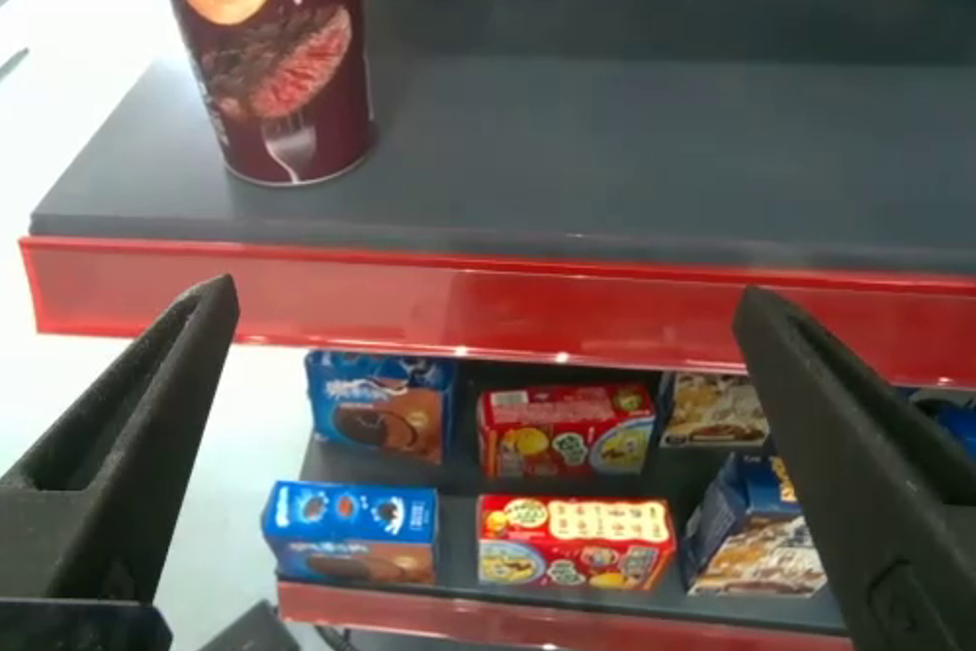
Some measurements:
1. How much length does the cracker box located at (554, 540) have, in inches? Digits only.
5.8
